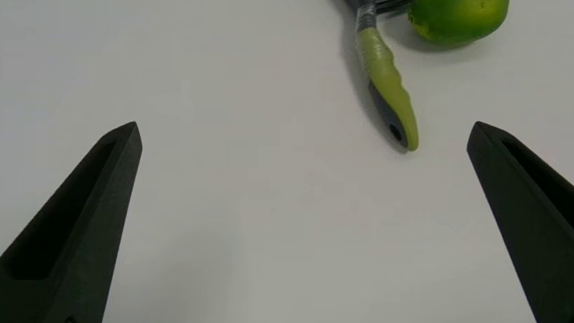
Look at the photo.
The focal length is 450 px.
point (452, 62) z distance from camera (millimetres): 419
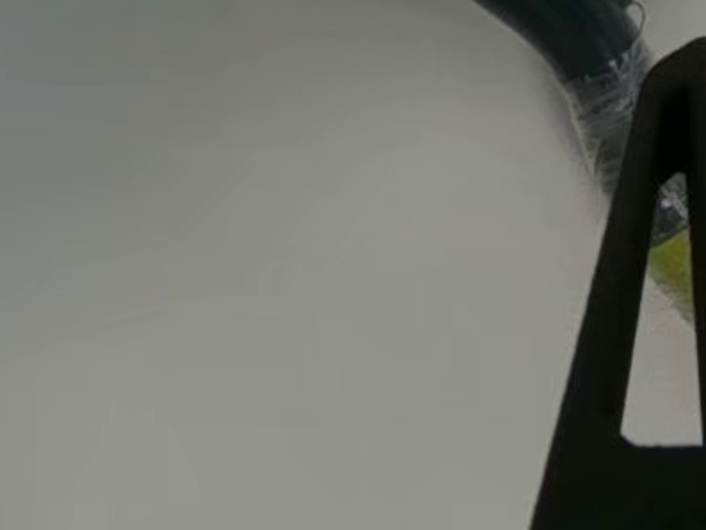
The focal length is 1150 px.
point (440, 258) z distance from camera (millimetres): 229
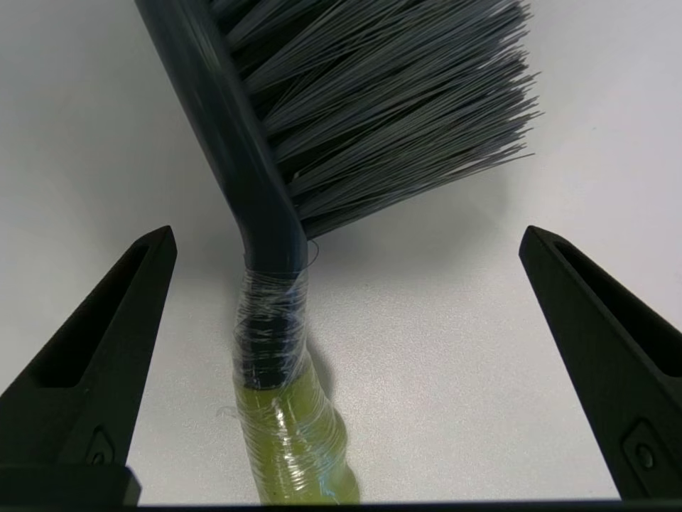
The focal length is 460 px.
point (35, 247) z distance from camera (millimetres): 131
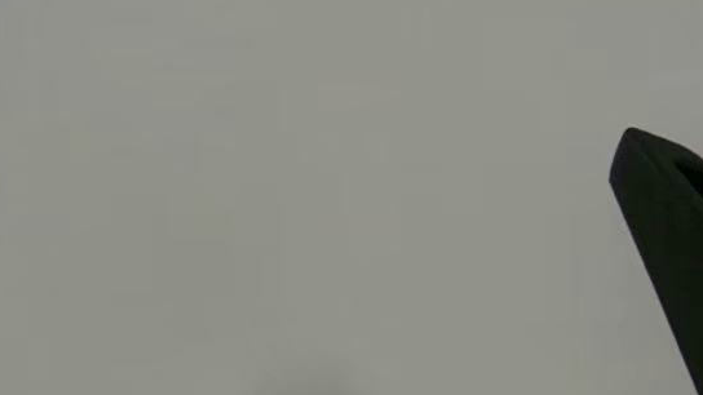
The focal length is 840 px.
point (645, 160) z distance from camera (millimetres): 116
